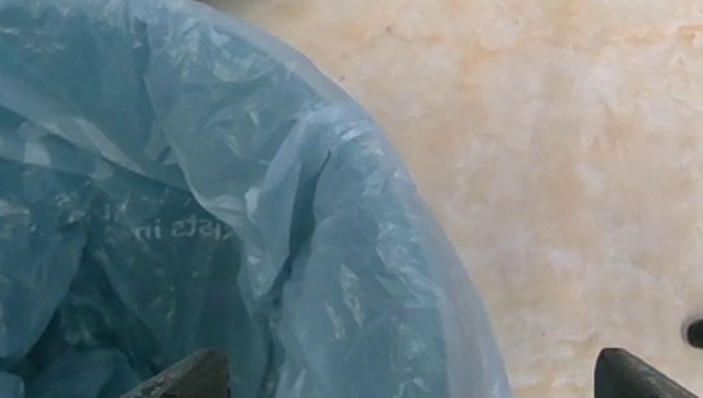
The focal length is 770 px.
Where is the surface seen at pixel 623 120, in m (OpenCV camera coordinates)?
(0.183, -0.053, 0.506)

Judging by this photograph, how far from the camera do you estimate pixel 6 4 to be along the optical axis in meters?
0.250

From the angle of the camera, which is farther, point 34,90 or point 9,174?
point 9,174

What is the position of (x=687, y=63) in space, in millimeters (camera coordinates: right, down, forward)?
(230, -93, 513)

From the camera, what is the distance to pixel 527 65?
0.524m

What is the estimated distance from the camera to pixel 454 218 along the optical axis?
498mm

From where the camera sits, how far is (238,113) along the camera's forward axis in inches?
9.42

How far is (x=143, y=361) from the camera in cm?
37.2

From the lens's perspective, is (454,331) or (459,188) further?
(459,188)

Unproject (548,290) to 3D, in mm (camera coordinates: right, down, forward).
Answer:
(126, 58, 479)

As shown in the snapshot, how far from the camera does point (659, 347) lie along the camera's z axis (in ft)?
1.515

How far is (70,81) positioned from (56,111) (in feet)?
0.051

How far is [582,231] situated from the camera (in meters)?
0.487

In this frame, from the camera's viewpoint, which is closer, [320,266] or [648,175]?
[320,266]

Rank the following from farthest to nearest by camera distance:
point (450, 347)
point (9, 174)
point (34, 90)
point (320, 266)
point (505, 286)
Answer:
1. point (505, 286)
2. point (9, 174)
3. point (34, 90)
4. point (320, 266)
5. point (450, 347)

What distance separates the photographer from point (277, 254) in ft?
0.796

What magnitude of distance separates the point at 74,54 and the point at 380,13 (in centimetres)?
31.8

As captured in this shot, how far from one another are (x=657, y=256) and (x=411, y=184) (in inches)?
12.33

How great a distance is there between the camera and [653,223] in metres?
0.484

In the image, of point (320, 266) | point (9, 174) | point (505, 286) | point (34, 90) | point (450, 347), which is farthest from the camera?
point (505, 286)

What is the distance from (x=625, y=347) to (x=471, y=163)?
0.154 meters

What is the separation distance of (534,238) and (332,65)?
18.0 centimetres

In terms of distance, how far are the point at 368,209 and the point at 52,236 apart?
163 mm
